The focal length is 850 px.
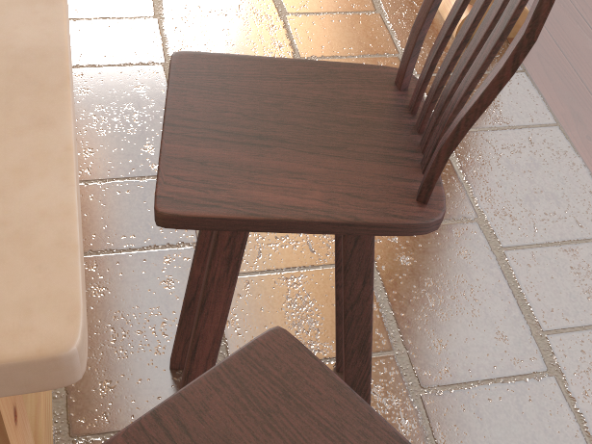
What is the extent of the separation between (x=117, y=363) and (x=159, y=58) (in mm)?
1227

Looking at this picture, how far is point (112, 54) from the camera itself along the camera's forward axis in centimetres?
287

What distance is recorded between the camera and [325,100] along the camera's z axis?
1.40 meters

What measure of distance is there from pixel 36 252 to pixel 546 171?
229cm

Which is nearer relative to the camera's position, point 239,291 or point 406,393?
point 406,393

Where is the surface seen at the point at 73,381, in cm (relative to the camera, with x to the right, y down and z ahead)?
(-14, 10, 56)

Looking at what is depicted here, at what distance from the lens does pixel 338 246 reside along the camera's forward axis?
168 centimetres

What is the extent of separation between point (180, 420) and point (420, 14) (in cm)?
76

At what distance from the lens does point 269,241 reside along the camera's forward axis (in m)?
2.34

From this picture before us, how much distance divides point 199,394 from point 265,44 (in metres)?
2.16

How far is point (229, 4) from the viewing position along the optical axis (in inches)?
124

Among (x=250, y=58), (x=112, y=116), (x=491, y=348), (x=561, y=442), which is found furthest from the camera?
(x=112, y=116)

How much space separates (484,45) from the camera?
3.78ft

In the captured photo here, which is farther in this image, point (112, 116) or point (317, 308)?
point (112, 116)

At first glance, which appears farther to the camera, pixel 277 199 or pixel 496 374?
pixel 496 374

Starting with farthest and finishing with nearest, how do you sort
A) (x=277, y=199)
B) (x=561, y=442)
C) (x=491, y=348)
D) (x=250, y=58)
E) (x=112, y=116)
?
(x=112, y=116) → (x=491, y=348) → (x=561, y=442) → (x=250, y=58) → (x=277, y=199)

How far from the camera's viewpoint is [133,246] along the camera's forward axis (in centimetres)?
228

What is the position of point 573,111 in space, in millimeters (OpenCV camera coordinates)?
(949, -379, 2897)

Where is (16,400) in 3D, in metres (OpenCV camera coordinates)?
(-0.43, 0.28, 1.33)

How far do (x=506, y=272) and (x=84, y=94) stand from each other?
4.60 ft

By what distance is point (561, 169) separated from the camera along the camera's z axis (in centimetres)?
268

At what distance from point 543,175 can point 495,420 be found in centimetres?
94

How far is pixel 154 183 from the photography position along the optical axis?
2459mm
